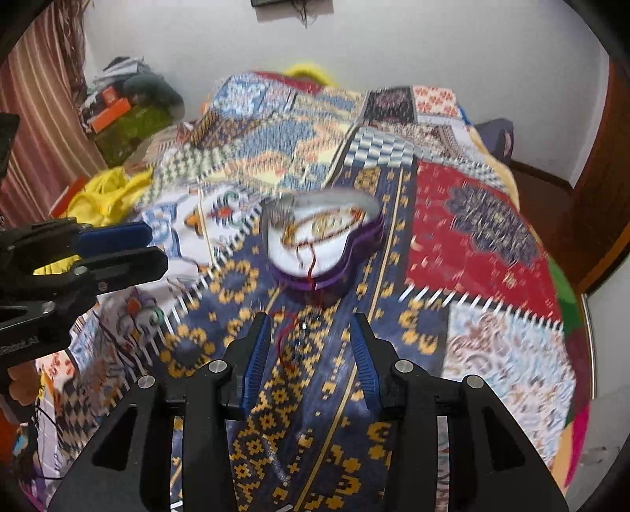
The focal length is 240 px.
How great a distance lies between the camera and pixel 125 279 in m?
0.094

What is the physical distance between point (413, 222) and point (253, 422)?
0.196 metres

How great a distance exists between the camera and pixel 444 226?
0.187 m

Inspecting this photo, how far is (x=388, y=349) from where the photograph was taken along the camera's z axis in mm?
86

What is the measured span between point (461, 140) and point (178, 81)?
170.1 cm

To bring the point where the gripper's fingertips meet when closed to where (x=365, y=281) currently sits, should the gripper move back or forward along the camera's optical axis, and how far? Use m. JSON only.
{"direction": "forward", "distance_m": 0.041}

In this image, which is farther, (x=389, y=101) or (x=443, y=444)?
(x=389, y=101)

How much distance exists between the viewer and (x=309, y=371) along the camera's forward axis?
0.137 m

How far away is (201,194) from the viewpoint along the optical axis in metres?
0.262

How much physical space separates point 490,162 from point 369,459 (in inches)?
19.24

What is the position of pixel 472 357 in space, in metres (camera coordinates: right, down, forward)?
(0.098, 0.057, 0.112)

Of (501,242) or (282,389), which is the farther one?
(501,242)

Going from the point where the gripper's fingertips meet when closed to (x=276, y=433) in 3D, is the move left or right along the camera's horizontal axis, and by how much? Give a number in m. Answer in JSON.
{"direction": "left", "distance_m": 0.018}

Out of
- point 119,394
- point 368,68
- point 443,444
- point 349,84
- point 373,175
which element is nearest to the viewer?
point 443,444

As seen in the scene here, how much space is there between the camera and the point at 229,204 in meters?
0.249

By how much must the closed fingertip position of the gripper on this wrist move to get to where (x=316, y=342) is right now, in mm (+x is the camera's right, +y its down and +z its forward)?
(5, 15, 20)

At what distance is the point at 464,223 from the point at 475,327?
0.103 meters

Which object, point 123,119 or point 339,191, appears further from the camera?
point 123,119

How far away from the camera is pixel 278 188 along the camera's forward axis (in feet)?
0.870

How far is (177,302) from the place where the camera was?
6.67 inches

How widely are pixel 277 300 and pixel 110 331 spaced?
0.144 metres

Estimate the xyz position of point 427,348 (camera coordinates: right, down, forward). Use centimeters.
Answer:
(7.1, 5.2, 12.5)

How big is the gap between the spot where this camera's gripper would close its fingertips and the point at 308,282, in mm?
30

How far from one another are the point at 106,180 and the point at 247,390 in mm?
742

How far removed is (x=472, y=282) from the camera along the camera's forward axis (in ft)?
0.478

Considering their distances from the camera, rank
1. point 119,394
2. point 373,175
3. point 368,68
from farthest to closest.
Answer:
point 368,68 → point 373,175 → point 119,394

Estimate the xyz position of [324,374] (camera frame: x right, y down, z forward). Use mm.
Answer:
(10, 68, 134)
